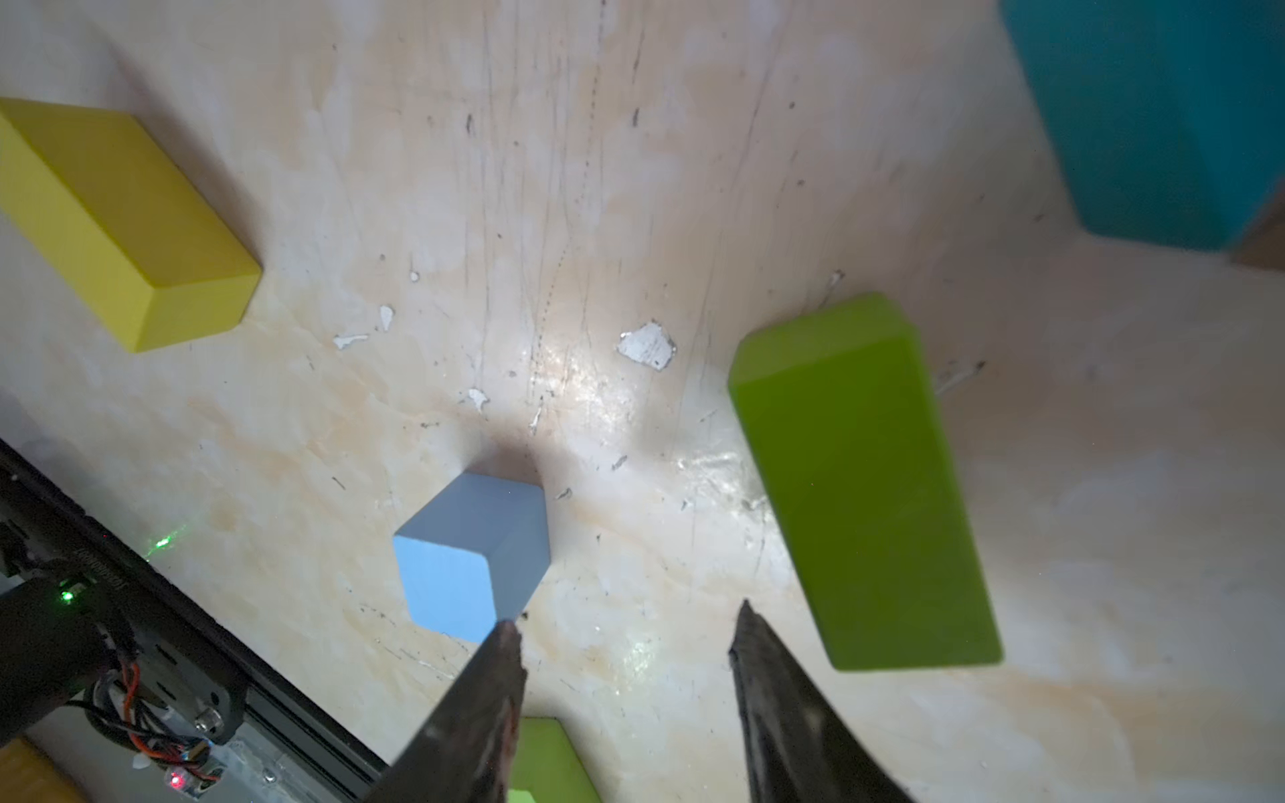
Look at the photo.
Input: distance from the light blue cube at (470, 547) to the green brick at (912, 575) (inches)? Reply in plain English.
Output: Going straight from the light blue cube at (470, 547) to the green brick at (912, 575) covers 3.8 in.
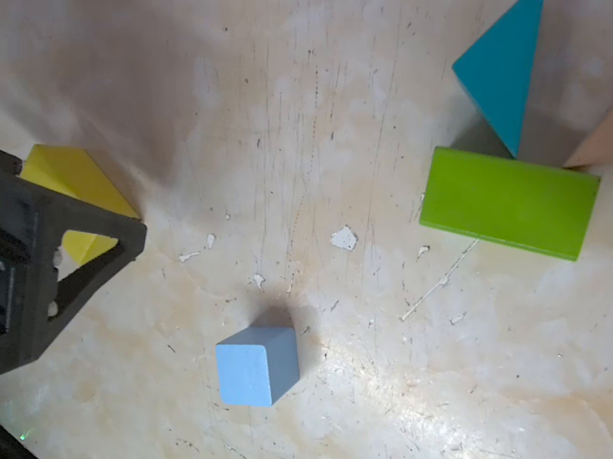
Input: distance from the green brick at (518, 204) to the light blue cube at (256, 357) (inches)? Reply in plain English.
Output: Going straight from the green brick at (518, 204) to the light blue cube at (256, 357) covers 5.3 in.
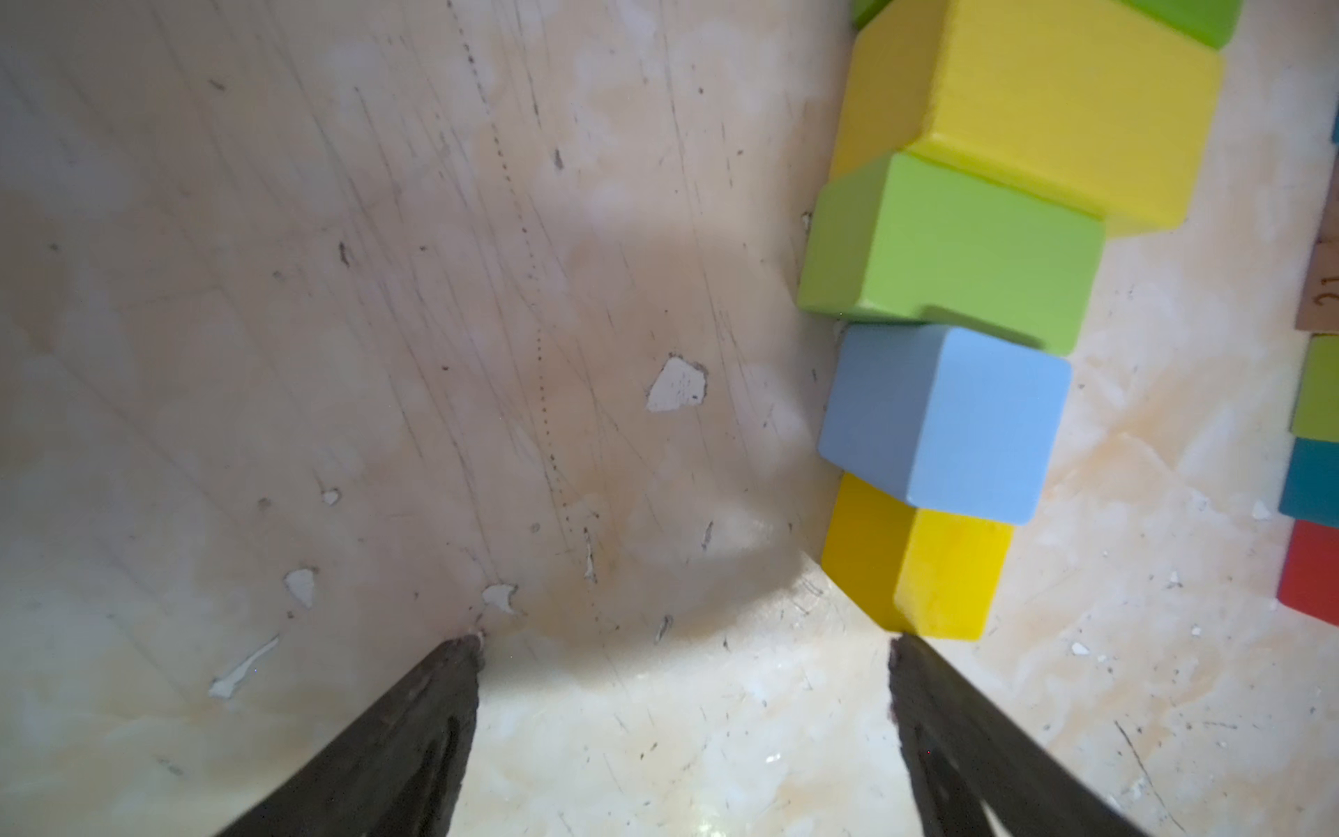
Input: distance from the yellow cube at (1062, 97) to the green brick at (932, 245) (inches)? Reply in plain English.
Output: Going straight from the yellow cube at (1062, 97) to the green brick at (932, 245) covers 1.2 in.
